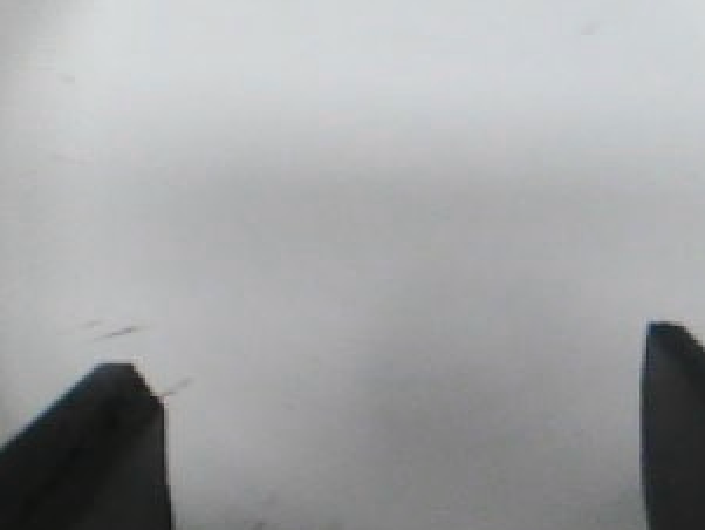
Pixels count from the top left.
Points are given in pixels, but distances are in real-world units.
**The spot at pixel (687, 484) and the spot at pixel (153, 29): distance? Roughly is fine.**
17 centimeters

**Please estimate how far the spot at pixel (596, 444) lies from the spot at pixel (174, 268). Roughly is fine.**
9 centimeters

**how far away is the spot at pixel (94, 500) from the spot at pixel (197, 334)
Roughly is fine.**
13 centimeters

**Looking at this photo, what's the depth of the spot at pixel (94, 500)? Roughly is fine.**
10 centimeters

**When you look at this picture and think about how far things are from the camera, which would you say is nearer, the spot at pixel (197, 334) or the spot at pixel (687, 484)?**
the spot at pixel (687, 484)

